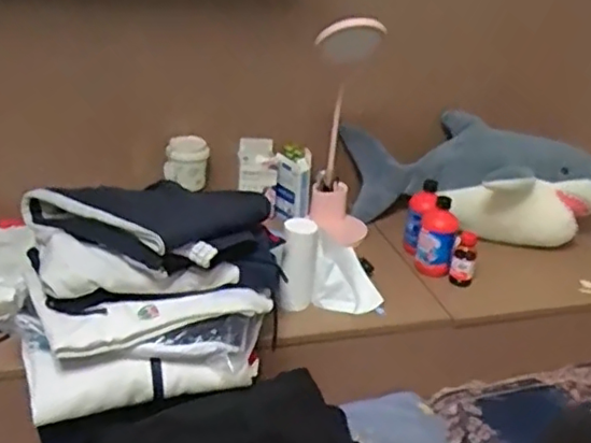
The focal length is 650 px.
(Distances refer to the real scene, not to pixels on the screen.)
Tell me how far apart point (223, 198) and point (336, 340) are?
31.4cm

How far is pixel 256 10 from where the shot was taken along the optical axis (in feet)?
4.484

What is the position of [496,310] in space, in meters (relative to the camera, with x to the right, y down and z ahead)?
(0.386, 0.170, 1.242)

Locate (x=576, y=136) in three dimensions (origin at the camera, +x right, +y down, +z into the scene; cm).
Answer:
(73.1, -22.3, 168.5)

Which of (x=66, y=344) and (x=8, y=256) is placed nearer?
(x=66, y=344)

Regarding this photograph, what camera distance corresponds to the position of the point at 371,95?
1442 mm

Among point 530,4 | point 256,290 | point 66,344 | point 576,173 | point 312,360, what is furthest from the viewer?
point 530,4

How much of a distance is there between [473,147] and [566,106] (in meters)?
0.423

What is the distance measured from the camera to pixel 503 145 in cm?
140.6

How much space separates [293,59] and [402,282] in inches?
24.92

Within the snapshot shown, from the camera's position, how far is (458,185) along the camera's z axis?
1.354 meters

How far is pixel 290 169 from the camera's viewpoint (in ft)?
4.576

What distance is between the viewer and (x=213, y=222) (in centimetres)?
93.1

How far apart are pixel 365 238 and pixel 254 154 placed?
0.986ft

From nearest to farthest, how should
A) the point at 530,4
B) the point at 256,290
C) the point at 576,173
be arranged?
the point at 256,290, the point at 576,173, the point at 530,4

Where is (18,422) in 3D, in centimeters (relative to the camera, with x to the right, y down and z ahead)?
(-42.5, 30.8, 99.8)

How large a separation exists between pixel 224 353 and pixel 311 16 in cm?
87.6

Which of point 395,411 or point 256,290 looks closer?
point 256,290

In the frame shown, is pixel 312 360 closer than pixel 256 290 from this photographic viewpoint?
No

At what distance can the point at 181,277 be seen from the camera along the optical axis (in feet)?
3.064

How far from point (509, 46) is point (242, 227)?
97.9 centimetres

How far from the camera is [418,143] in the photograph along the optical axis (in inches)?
61.72

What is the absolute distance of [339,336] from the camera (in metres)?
1.109
